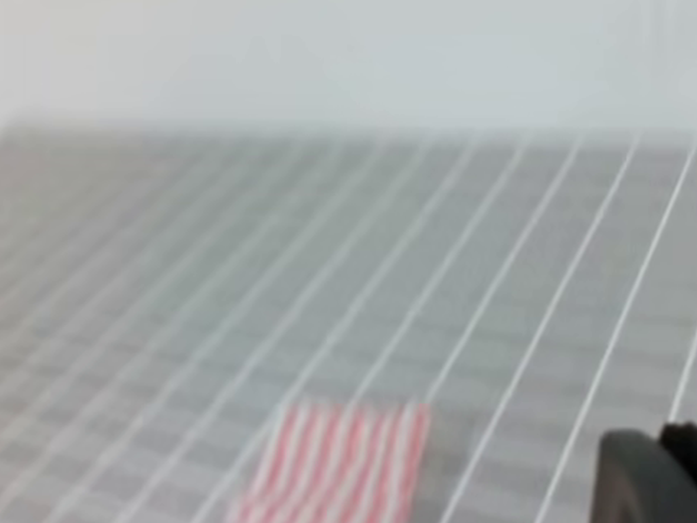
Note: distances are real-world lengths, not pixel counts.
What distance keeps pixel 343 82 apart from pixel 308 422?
0.39 metres

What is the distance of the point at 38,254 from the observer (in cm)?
80.6

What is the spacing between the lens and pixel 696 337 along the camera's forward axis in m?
0.51

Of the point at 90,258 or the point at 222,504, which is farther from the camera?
the point at 90,258

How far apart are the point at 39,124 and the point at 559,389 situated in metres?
0.72

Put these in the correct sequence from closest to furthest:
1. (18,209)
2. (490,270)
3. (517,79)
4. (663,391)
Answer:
(663,391) < (490,270) < (517,79) < (18,209)

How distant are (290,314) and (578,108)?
30.1cm

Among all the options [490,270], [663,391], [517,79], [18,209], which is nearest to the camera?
[663,391]

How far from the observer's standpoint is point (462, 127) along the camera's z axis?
78.4 cm

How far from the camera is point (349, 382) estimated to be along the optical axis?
1.807 ft

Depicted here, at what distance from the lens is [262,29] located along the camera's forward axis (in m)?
0.81

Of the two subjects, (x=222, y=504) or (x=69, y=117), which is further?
(x=69, y=117)

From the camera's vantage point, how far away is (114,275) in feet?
2.42

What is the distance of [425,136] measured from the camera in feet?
2.60

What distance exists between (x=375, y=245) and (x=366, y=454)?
0.699ft

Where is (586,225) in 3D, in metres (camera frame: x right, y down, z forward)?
(0.165, -0.025, 0.622)

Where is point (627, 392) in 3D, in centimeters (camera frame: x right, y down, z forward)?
(15.3, 7.2, 48.7)

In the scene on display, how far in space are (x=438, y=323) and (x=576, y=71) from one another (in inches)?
10.51

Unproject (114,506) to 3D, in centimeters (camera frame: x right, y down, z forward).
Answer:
(-14.1, 14.7, 51.6)

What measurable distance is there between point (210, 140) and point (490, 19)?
323 mm

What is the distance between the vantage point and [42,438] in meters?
0.58

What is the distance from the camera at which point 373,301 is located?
2.009ft

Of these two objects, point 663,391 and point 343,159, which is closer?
point 663,391
